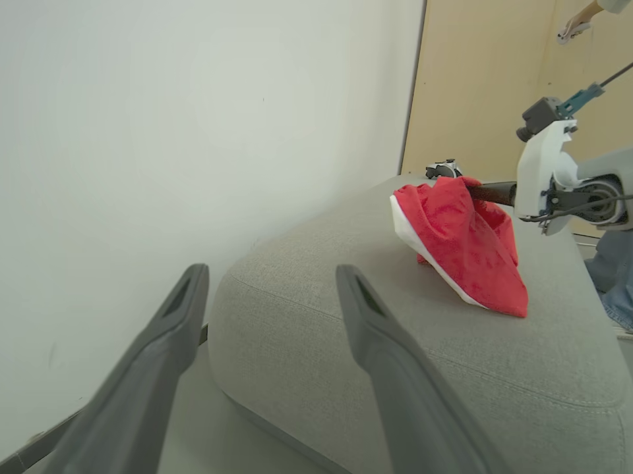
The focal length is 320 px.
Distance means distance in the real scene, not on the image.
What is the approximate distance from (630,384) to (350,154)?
1.175 m

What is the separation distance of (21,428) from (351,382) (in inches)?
22.70

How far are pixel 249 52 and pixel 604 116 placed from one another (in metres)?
1.645

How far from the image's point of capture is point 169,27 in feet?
1.848

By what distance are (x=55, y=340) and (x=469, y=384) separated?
63.8cm

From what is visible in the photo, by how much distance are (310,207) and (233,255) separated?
1.379 feet

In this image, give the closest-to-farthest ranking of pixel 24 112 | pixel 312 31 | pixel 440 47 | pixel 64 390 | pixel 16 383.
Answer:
pixel 24 112 → pixel 16 383 → pixel 64 390 → pixel 312 31 → pixel 440 47

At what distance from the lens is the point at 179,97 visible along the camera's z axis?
621 mm

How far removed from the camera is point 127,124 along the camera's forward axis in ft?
1.781

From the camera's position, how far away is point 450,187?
0.428m

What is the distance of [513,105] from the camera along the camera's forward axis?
164.6cm

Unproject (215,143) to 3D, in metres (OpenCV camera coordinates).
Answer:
(-0.236, -0.220, 0.736)

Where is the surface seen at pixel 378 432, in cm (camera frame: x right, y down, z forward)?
(7.6, 24.4, 41.7)

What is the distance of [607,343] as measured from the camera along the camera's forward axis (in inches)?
15.82

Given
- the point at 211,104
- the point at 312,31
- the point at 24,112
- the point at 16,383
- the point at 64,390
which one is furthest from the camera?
the point at 312,31

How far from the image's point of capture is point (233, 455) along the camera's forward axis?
58.8 centimetres

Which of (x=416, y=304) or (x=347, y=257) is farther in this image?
(x=347, y=257)

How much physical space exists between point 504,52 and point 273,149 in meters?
1.361

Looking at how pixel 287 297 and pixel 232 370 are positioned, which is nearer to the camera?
pixel 287 297

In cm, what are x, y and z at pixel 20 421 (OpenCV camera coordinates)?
(-50.6, 32.0, 48.8)

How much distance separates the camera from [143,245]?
0.632 m

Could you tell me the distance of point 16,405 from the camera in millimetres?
479

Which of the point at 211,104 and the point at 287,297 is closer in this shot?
the point at 287,297
